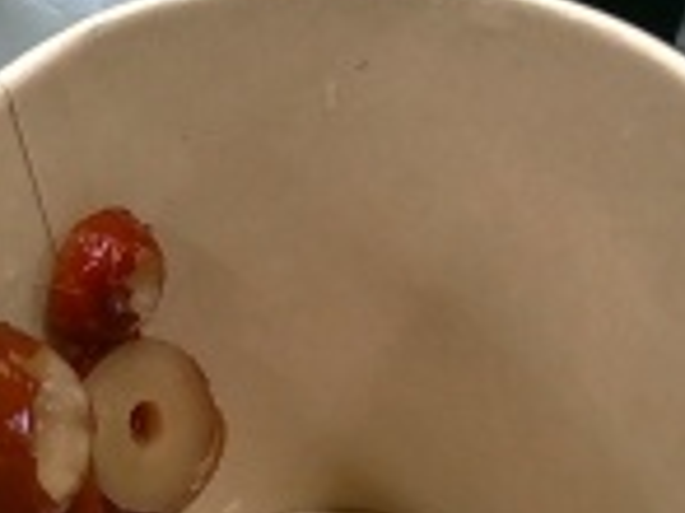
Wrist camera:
Looking through the camera, pixel (379, 496) is about seventeen centimetres away.
The estimated depth of pixel (337, 291) from the camera is fourteen centimetres.
In this photo, of pixel (118, 123) and pixel (309, 212), the one closer to the camera is pixel (118, 123).
From the viewpoint of this photo, pixel (221, 212) is twelve centimetres away.
The z-distance from the camera to pixel (393, 230) is thirteen centimetres.
Pixel (319, 305) appears at a camera distance of fourteen centimetres.
